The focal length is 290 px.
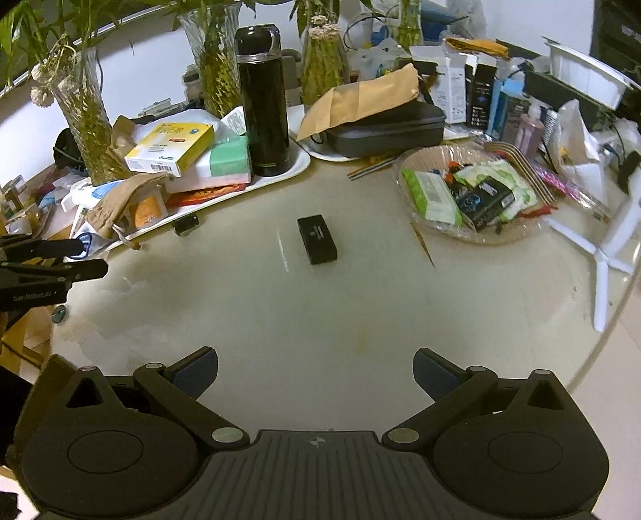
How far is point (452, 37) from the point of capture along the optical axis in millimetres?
562

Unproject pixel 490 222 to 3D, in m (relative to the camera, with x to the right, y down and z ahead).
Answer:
(0.228, -0.073, 0.343)

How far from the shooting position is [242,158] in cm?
40.4

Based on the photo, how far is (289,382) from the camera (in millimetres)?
255

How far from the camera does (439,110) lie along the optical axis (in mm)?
429

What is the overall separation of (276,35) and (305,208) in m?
0.252

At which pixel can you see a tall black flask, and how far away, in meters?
[263, 100], 0.366 meters

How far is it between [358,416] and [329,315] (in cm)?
10.5

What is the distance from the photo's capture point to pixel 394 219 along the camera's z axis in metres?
0.384

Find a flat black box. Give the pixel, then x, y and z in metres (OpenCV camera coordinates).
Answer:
(317, 239), at (0.002, -0.044, 0.344)

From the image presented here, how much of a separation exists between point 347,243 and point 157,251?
0.256 meters

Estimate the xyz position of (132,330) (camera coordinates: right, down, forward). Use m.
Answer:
(-0.211, 0.060, 0.294)

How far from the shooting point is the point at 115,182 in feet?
1.386

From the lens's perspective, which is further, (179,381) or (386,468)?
(179,381)

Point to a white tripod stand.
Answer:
[609,256]

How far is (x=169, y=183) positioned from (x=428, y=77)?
55.3 cm

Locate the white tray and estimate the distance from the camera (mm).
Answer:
(299, 166), 458 mm

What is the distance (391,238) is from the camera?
36.1cm

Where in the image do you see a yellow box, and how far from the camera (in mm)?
[170, 148], 367 mm

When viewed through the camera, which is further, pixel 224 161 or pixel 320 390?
pixel 224 161

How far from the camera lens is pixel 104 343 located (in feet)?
0.927

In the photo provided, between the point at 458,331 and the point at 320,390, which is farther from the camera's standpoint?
the point at 458,331

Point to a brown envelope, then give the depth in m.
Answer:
[361,100], 0.397 m
